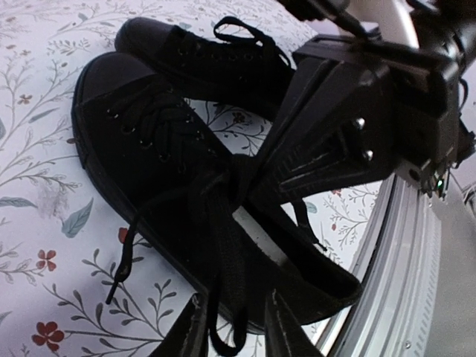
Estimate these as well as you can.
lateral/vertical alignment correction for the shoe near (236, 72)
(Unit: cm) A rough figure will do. Right by 0 cm, then up by 8 cm.
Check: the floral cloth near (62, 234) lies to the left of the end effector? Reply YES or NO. YES.
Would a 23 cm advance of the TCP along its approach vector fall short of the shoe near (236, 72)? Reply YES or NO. NO.
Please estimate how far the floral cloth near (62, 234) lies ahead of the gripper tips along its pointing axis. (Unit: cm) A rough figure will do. About 4 cm.
